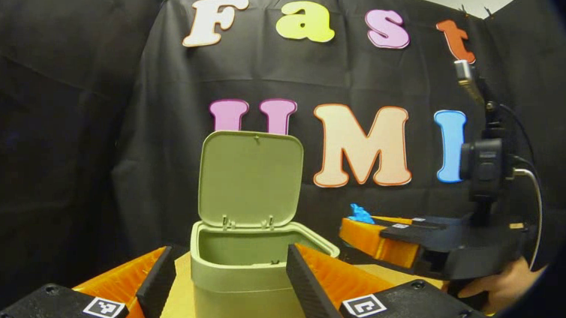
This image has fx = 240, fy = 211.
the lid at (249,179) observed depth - 42.1 centimetres
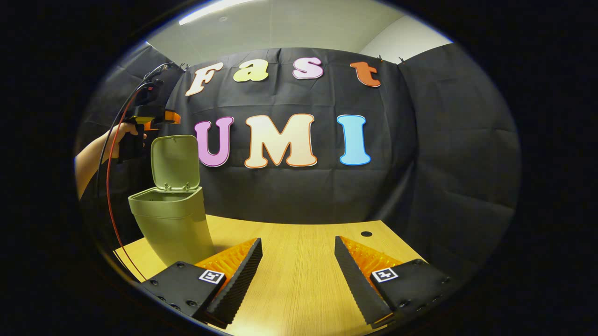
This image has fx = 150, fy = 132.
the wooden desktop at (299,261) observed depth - 44.0 centimetres
